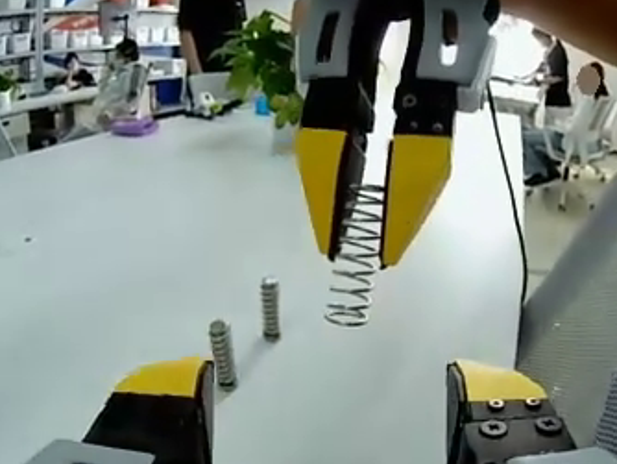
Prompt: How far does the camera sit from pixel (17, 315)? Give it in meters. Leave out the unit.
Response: 0.320

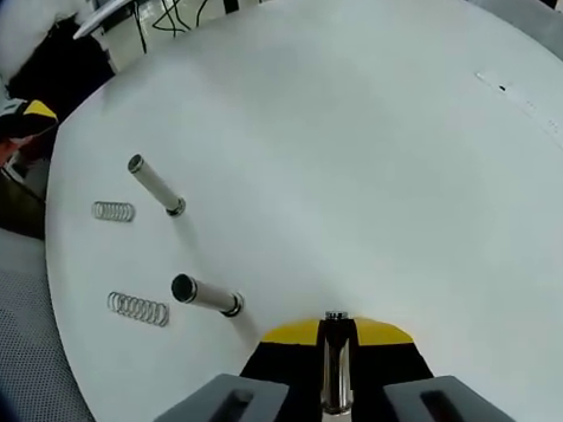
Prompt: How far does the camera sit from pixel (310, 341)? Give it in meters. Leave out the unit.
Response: 0.081

